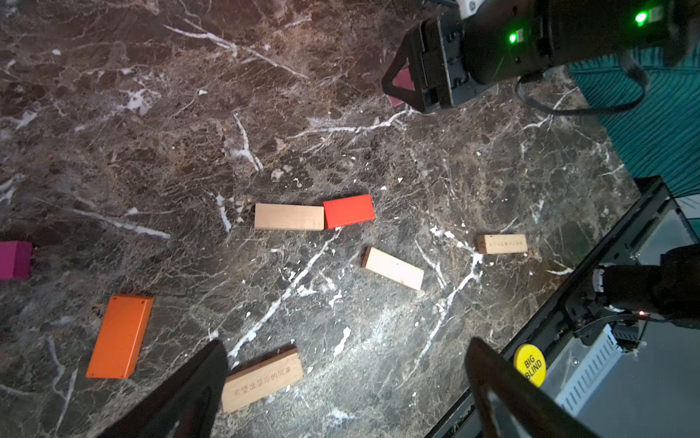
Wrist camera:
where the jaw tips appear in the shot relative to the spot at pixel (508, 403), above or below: above
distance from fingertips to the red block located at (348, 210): 202 millimetres
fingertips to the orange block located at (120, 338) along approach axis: 80 millimetres
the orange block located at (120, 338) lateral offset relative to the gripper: 191 millimetres to the left
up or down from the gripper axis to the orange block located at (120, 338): down
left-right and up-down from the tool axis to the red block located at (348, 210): 6 millimetres to the right, 41 millimetres down
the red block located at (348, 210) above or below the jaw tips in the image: above
